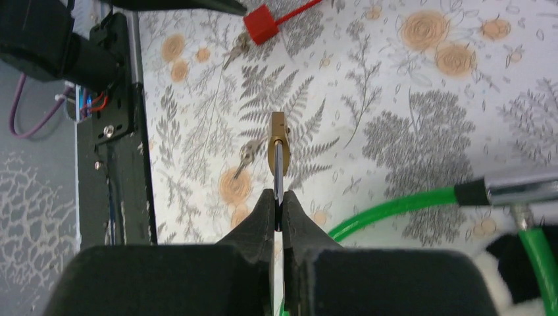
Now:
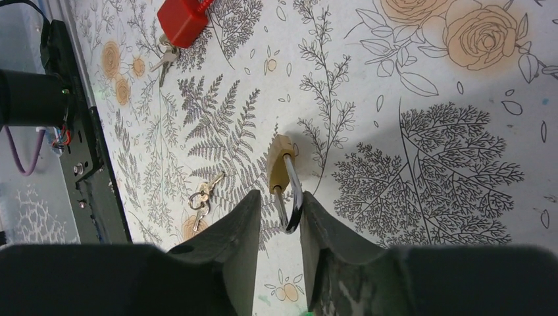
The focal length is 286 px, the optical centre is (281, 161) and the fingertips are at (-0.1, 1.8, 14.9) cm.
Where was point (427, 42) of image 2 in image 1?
[427, 59]
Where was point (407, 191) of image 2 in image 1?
[412, 138]
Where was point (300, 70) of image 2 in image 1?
[346, 67]
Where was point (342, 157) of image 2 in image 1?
[371, 119]
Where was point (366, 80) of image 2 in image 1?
[390, 76]
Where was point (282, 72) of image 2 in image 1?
[333, 67]
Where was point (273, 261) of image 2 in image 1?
[308, 195]
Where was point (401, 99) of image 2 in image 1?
[411, 87]
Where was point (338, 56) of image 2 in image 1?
[373, 61]
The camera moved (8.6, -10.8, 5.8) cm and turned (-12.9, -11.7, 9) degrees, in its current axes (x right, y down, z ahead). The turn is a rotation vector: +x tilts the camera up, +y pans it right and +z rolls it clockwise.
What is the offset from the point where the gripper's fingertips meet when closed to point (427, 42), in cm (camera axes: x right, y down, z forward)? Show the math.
Match in image 1: (427, 59)
Lens distortion: small
Without the rotation = (427, 59) rotated by (12.9, 11.7, -9) degrees = (509, -79)
Parallax in y = -79 - 42 = -121 px
Pixels from centre = -79 - 161 = -240 px
Depth = (focal length · move down - pixels from centre · move ahead) / parallax = (286 · (-10.8) - (-240) · 5.8) / (-121) = (-3088.8 - (-1392)) / (-121) = -1696.8 / (-121) = 14.0 cm
Right of the camera = (x - centre x) · depth / focal length = (427 - 281) · 14.0 / 286 = 7.1 cm
Down from the camera = (y - centre y) · depth / focal length = (42 - 161) · 14.0 / 286 = -5.8 cm
Offset = (right, down, depth) - fingertips = (7.1, -5.8, 14.0) - (-0.1, 1.8, 14.9) = (7.2, -7.6, -0.9) cm
Between the fingers? no
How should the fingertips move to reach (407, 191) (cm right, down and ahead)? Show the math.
Match in image 1: (412, 138)
Lens distortion: small
Without the rotation = (412, 138) rotated by (12.9, 11.7, -9) degrees = (490, 33)
Parallax in y = 33 - 191 = -158 px
Pixels from centre = 33 - 161 = -128 px
Depth = (focal length · move down - pixels from centre · move ahead) / parallax = (286 · (-10.8) - (-128) · 5.8) / (-158) = (-3088.8 - (-742.4)) / (-158) = -2346.4 / (-158) = 14.9 cm
Right of the camera = (x - centre x) · depth / focal length = (407 - 281) · 14.9 / 286 = 6.6 cm
Down from the camera = (y - centre y) · depth / focal length = (191 - 161) · 14.9 / 286 = 1.6 cm
Offset = (right, down, depth) - fingertips = (6.6, 1.6, 14.9) - (-0.1, 1.8, 14.9) = (6.7, -0.2, 0.0) cm
Between the fingers? no
